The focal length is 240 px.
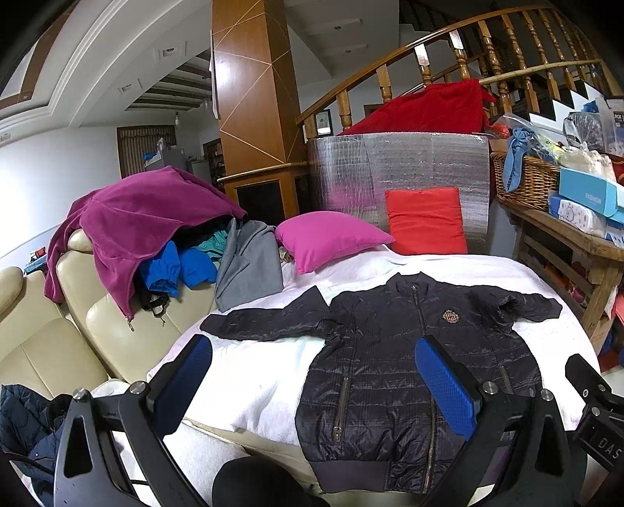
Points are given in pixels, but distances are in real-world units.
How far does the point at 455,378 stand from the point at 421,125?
1.312 metres

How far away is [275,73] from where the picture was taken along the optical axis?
36.95 inches

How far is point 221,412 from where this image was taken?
1.373 ft

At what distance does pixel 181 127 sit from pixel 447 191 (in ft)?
17.283

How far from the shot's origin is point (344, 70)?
10.913ft

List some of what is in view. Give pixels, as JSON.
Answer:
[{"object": "cream sofa", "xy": [78, 343]}]

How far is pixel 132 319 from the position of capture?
0.527 meters

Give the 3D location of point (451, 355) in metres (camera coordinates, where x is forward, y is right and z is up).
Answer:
(0.426, 0.300, -0.187)

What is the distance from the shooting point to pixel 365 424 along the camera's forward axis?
0.339m

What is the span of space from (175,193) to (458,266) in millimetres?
1093

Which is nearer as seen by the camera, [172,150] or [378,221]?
[378,221]

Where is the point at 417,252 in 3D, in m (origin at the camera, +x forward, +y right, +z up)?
(1.020, 0.485, 0.070)

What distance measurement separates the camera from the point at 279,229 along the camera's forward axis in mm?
976

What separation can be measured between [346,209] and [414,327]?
0.909 metres

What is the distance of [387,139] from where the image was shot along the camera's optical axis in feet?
3.516

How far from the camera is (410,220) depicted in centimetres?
108.8

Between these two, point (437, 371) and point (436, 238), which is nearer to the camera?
point (437, 371)

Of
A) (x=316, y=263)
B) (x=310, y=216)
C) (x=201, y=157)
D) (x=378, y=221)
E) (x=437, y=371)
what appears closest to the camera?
(x=437, y=371)
